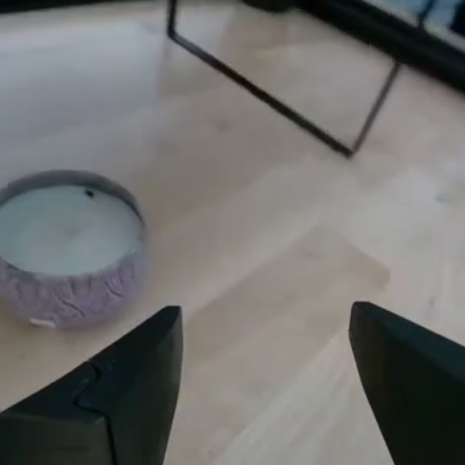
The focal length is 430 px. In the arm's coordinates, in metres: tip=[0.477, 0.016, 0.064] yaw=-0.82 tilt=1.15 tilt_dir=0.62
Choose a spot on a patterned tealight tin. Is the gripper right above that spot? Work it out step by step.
Patterned tealight tin: pixel (63, 249)
Where the gripper would land: (204, 420)
Error right in the image ≈ -0.060 m
Error up in the image ≈ 0.043 m
Image right, in the arm's axes = (cos(yaw), sin(yaw)) = (cos(-0.82), sin(-0.82)) = (0.682, -0.731)
Image up, in the arm's axes = (-sin(yaw), cos(yaw)) = (0.731, 0.682)
Move = error right · image right + error up · image up = -0.060 · (0.682, -0.731) + 0.043 · (0.731, 0.682) = (-0.009, 0.073) m
Target = tip + move = (0.477, 0.016) + (-0.009, 0.073) = (0.468, 0.089) m
Length of the move = √((-0.009)² + 0.073²) = 0.074 m
Lined up (within 0.02 m)? 0.074 ≥ 0.02, so no
